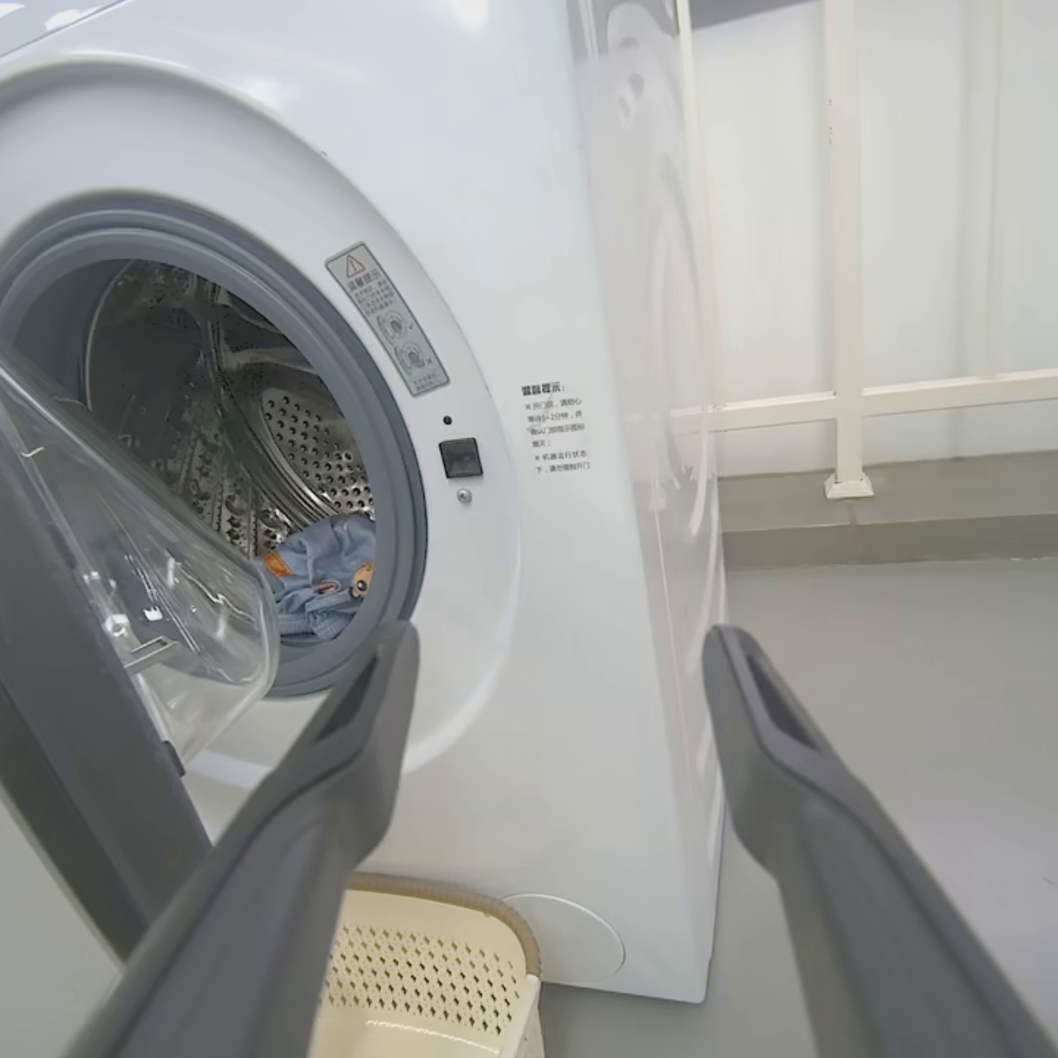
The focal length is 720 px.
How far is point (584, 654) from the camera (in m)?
0.426
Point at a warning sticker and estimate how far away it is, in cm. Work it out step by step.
Location: (354, 266)
Edge pixels: (344, 252), (435, 389)
Apparent size = √((435 - 344)² + (389 - 252)²) = 164 px
Real size ≈ 8.3 cm
Distance = focal length · real size / apparent size = 720 · 8.3 / 164 = 36.4 cm
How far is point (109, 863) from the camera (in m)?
0.215
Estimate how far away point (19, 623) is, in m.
0.207
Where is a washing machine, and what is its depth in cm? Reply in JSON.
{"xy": [315, 225], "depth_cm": 37.1}
